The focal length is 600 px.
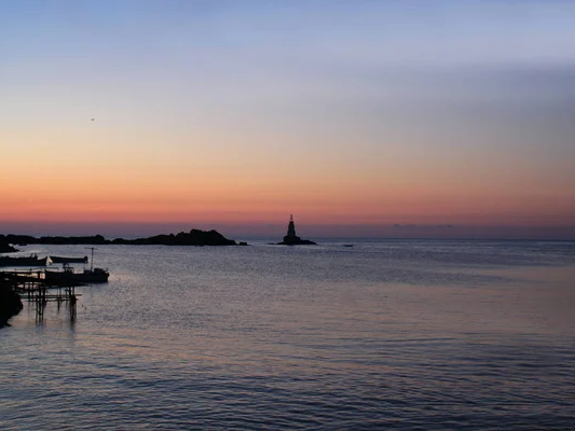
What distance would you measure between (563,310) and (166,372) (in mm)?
30763

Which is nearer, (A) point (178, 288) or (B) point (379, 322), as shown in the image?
(B) point (379, 322)

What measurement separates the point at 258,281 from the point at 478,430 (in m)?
53.1

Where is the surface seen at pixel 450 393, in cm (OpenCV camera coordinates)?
(560, 614, 2080)

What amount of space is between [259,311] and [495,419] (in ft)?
83.0

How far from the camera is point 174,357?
26355 millimetres

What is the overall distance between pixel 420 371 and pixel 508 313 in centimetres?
2021

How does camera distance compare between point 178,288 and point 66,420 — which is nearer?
point 66,420

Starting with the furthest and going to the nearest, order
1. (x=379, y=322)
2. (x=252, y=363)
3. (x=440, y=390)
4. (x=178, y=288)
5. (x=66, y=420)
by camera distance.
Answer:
1. (x=178, y=288)
2. (x=379, y=322)
3. (x=252, y=363)
4. (x=440, y=390)
5. (x=66, y=420)

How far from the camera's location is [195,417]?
1833cm

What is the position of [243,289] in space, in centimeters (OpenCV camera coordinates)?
(-441, 739, 5999)

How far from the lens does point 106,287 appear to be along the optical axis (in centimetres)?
6178

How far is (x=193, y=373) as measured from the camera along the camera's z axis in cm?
2350

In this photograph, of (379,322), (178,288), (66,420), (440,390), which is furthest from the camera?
(178,288)

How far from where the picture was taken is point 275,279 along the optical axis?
73.3 meters

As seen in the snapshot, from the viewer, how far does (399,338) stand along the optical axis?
30945 mm

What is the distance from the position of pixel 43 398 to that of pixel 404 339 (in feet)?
57.7

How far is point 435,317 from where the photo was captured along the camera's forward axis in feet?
129

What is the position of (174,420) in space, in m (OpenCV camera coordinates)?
(-3.41, 6.19, 18.07)

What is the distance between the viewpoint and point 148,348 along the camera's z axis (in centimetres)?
2816

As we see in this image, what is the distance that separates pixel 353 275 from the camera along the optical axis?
79.7 metres

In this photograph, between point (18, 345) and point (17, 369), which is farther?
point (18, 345)

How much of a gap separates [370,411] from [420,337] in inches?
511
